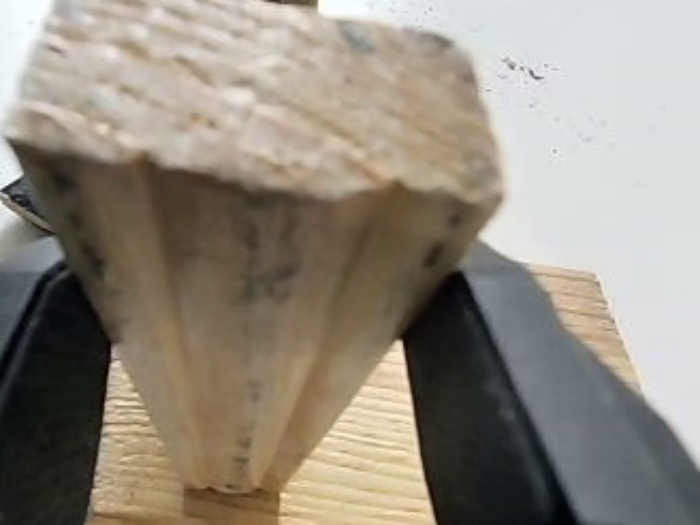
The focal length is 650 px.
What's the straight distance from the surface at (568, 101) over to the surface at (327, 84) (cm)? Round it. Roughly 40 centimetres.
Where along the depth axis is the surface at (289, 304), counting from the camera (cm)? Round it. Somewhere near 7 centimetres.
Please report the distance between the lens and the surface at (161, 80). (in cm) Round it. That's 6 centimetres.
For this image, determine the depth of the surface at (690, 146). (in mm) Its depth is about 434 millimetres.
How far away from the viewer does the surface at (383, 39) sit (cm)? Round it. Estimated at 7 centimetres.
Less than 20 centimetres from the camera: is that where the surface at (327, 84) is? Yep.
